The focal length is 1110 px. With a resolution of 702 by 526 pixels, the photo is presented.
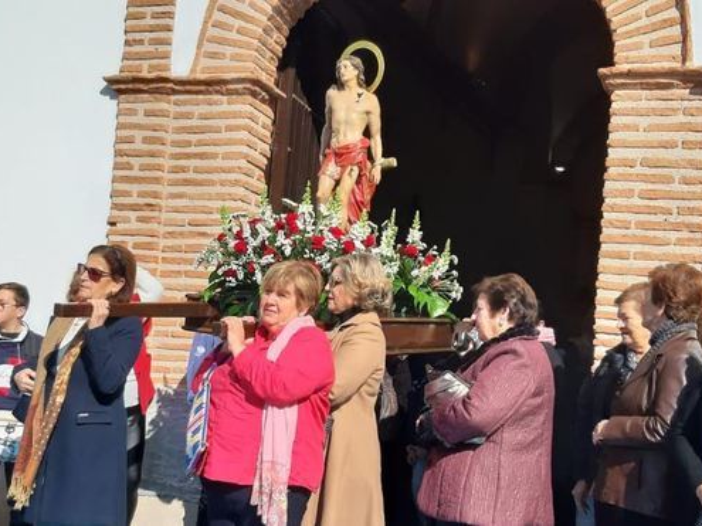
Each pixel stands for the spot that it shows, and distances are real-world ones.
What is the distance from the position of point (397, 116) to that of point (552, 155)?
279cm

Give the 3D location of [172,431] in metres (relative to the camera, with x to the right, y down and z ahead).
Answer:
(-1.09, 1.03, 6.76)

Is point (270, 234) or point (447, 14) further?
point (447, 14)

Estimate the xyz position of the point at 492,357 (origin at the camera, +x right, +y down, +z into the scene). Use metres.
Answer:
(0.56, 0.37, 4.38)

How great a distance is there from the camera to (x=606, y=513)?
446 centimetres

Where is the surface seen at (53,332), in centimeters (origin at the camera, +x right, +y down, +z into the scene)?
(-130, 30, 482)

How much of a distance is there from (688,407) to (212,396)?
5.71 feet

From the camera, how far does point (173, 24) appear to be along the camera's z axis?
23.4ft

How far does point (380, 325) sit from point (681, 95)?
2.67m

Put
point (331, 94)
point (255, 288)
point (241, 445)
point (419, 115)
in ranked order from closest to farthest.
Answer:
point (241, 445), point (255, 288), point (331, 94), point (419, 115)

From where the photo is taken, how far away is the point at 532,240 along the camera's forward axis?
1382cm

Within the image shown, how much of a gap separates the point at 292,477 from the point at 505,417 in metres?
0.89

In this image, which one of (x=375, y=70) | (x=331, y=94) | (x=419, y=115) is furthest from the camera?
(x=419, y=115)

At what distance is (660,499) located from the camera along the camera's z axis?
425 cm

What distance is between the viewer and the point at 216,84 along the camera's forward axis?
22.9 feet

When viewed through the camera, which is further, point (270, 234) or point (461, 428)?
point (270, 234)

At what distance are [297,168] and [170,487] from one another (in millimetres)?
2340

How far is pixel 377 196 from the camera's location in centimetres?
1169

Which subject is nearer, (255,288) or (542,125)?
(255,288)

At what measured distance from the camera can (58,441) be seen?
4.45m

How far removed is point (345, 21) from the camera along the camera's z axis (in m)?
8.57

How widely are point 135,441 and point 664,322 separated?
2.59 metres

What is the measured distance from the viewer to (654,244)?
620 cm
